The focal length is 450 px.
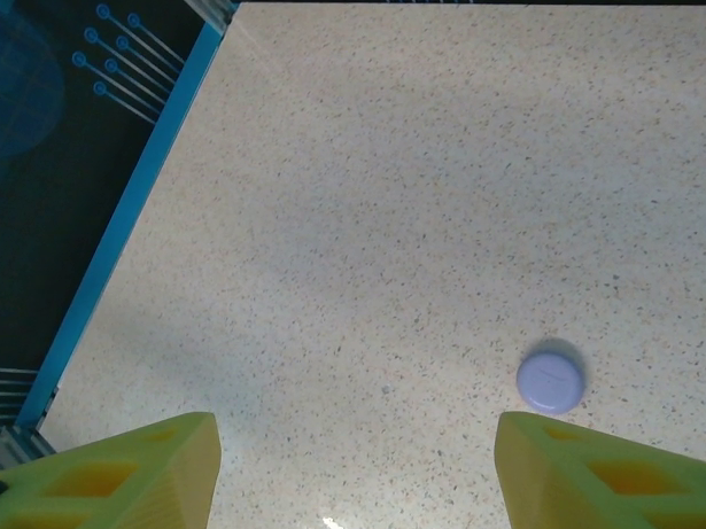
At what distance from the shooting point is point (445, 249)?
0.434m

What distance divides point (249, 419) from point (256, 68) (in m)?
0.468

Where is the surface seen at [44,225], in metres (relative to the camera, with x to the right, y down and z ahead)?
(-0.440, -0.056, 0.630)

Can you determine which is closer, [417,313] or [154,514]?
[154,514]

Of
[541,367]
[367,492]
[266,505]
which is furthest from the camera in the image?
[266,505]

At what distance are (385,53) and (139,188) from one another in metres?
0.421

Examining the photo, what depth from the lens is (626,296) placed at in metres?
0.357

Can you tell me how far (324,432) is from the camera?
0.438 metres

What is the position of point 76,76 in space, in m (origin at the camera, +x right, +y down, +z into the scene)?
(-0.378, -0.257, 0.605)

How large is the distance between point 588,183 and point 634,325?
127 millimetres

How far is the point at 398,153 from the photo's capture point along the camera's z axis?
0.487 m

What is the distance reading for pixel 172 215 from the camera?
0.624 m

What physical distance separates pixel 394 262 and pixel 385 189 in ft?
0.271

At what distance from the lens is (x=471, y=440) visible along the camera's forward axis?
1.241 feet

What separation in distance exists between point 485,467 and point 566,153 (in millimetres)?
285

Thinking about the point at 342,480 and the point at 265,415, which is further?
the point at 265,415

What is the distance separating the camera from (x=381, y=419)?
41.6 centimetres

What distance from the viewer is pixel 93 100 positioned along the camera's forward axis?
63.2 centimetres

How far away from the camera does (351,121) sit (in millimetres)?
528

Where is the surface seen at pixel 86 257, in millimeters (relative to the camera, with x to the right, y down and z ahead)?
(-416, -11, 694)

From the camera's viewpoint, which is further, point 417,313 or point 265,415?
point 265,415

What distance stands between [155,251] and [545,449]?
0.628m

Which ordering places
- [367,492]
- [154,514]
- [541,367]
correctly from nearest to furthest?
[154,514]
[541,367]
[367,492]
